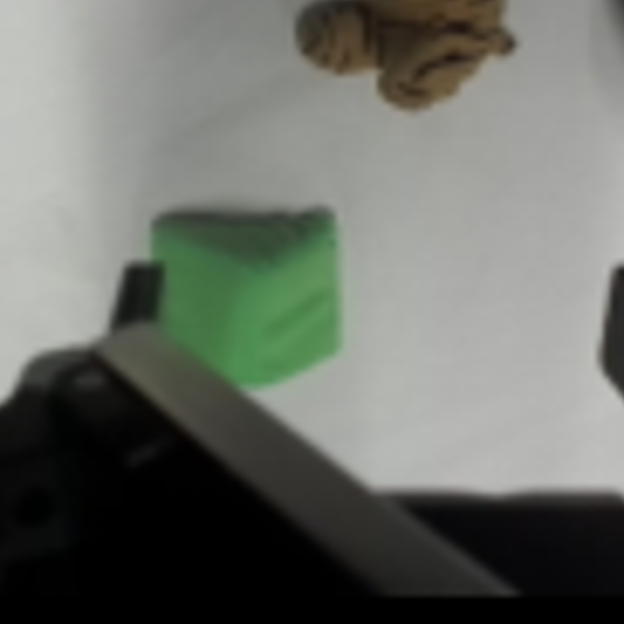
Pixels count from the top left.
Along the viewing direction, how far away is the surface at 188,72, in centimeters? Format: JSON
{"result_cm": 40.0}
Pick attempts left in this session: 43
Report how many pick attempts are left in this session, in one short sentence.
There are 43 pick attempts left.
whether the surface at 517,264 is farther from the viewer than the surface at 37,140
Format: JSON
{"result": true}
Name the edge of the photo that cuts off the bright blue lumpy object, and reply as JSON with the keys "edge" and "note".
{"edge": "top", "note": "The lumpy object is brown, not bright blue."}
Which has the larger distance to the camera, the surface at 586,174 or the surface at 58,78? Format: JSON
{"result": "surface at 586,174"}
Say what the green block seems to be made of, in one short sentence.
It seems to be made of foam or a similar soft material.
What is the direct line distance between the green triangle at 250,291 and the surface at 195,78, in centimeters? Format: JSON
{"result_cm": 11.0}
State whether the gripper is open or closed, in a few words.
The gripper is open.
